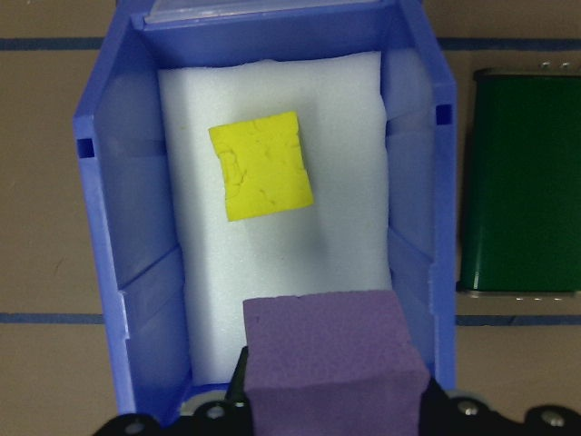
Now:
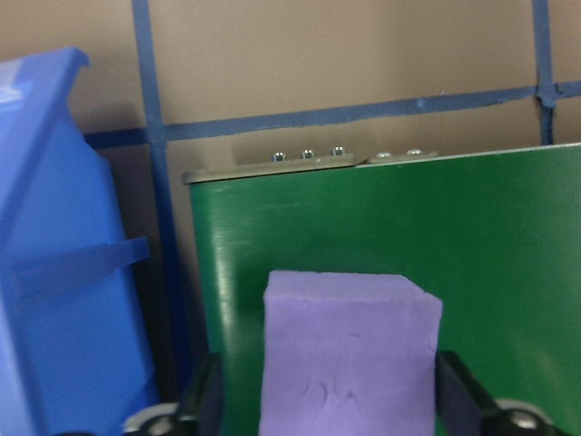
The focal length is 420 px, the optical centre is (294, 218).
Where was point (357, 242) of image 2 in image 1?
out of view
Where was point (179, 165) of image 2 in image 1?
hidden
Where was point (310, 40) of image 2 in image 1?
out of view
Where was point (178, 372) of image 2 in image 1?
hidden
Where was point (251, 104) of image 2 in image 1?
[489, 28]
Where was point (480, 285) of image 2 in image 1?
out of view
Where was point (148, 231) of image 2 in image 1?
hidden
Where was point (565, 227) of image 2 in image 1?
out of view
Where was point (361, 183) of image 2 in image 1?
out of view
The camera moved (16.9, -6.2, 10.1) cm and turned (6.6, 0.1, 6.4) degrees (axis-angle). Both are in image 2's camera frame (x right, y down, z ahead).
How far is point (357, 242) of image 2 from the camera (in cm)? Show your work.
In image 1: out of view, so can't triangulate
Depth by eye ≈ 19.6 cm
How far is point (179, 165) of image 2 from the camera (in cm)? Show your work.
In image 1: hidden, so can't triangulate
Depth by eye ≈ 26.2 cm
